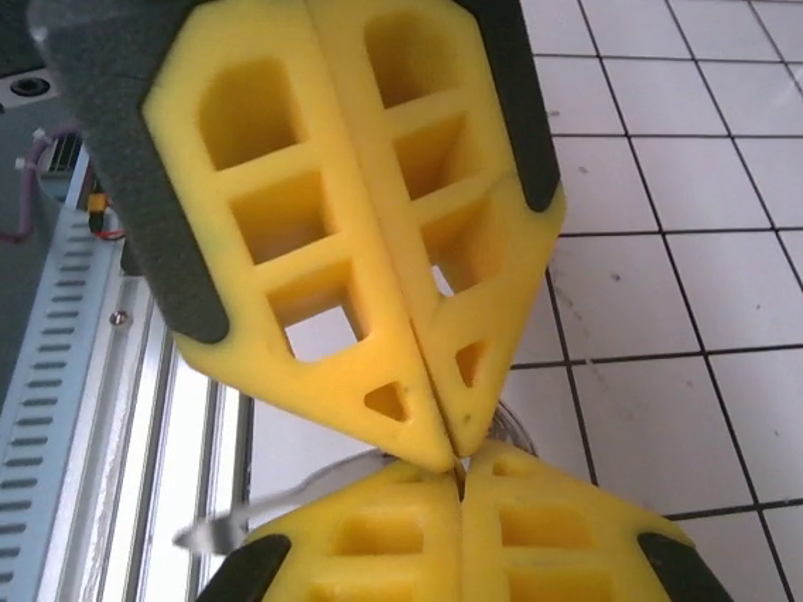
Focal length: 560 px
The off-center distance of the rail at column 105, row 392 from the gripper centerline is 202 mm to the left.
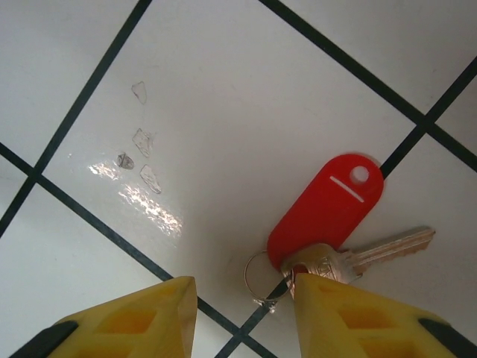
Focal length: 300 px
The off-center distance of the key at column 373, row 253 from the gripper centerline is 45 mm to the right.
